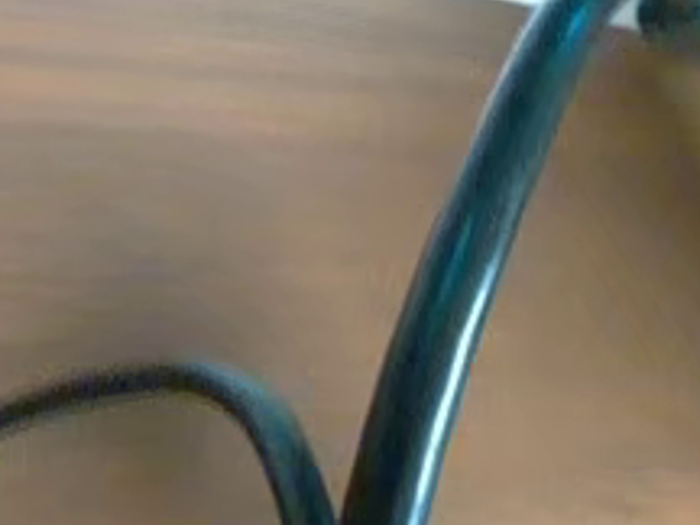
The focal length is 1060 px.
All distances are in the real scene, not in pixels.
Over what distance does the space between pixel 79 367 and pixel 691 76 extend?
26.36 inches

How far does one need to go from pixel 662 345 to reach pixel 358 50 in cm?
28.4

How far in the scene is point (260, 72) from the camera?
56.6 cm

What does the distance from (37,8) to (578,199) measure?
1.256 ft

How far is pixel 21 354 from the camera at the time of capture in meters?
0.404

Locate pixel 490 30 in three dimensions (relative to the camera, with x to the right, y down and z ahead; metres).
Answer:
(0.098, -0.160, 0.740)

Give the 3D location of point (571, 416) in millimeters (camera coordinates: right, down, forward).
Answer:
(129, 90, 606)

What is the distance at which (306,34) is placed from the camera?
0.605 m

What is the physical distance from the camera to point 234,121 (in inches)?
21.12

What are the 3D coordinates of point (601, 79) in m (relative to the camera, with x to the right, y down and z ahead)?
(0.194, -0.140, 0.817)

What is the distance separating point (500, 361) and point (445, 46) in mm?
224

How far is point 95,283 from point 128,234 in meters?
0.032

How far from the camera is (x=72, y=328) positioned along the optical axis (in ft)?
1.390

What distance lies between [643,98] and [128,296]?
0.540 metres

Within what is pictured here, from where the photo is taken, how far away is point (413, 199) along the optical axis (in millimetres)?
602

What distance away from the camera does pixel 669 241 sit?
774mm

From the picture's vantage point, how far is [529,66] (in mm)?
89

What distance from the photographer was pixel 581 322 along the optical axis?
654 mm
